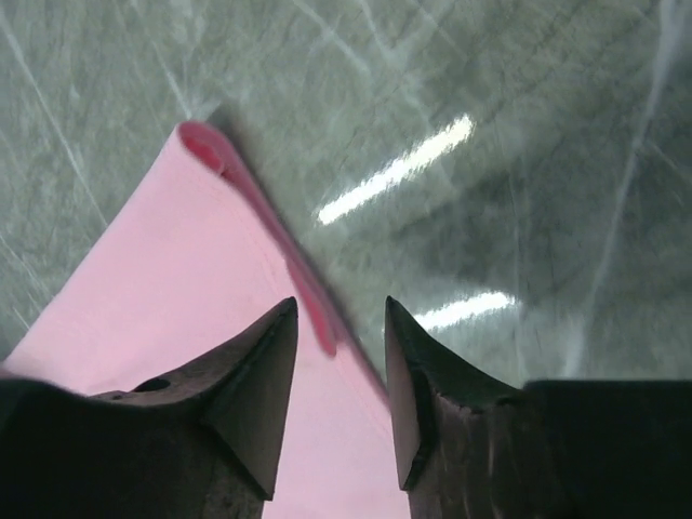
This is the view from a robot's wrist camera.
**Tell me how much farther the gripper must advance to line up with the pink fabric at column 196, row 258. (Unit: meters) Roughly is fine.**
0.06 m.

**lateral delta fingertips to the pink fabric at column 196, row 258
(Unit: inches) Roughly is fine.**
Left by 3 in.

